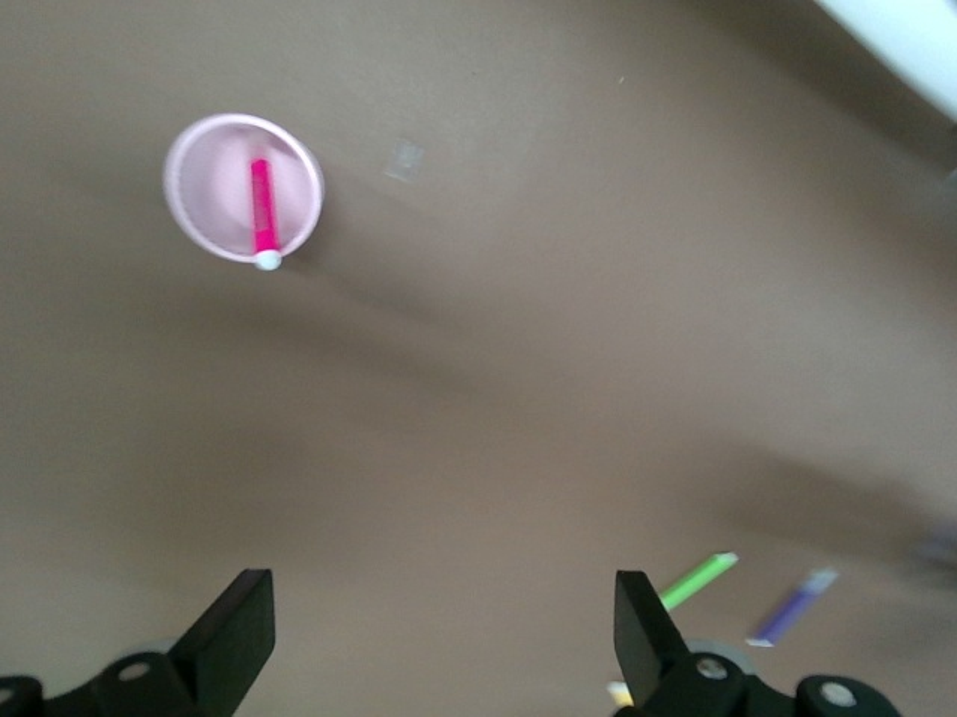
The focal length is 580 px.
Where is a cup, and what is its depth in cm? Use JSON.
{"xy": [211, 166], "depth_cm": 43.7}
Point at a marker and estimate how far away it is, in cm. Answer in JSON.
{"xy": [265, 209], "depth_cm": 39.0}
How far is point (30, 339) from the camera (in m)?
0.460
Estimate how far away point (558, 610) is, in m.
0.671
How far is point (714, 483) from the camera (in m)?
0.651
